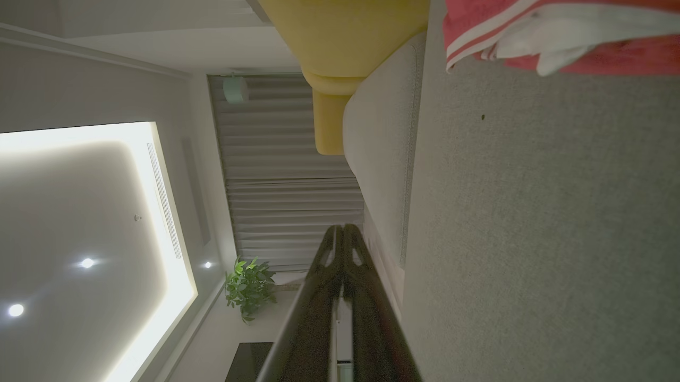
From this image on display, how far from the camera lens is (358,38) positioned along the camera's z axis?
656 mm

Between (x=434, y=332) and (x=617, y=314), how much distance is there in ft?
0.682

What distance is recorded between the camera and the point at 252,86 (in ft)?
11.043

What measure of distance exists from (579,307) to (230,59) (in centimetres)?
297.7

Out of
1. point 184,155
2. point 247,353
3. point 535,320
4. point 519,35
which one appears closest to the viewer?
point 519,35

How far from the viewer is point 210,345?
117.54 inches

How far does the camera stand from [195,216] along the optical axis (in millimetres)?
3542

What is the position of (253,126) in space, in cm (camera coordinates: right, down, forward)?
(-118.0, -117.3, 353.5)

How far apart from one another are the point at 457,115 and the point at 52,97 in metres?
2.582

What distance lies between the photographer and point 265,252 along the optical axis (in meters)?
4.229

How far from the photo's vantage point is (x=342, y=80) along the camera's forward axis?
5.011 ft

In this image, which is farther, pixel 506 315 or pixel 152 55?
pixel 152 55

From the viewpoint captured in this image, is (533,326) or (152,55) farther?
(152,55)

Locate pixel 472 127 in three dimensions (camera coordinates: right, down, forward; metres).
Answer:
(0.109, -0.070, 0.214)

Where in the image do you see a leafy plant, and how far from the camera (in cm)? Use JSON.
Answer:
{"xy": [250, 286], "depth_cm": 338.3}

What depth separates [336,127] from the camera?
2.688m

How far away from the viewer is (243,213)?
3.972 metres

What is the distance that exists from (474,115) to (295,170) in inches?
143.82
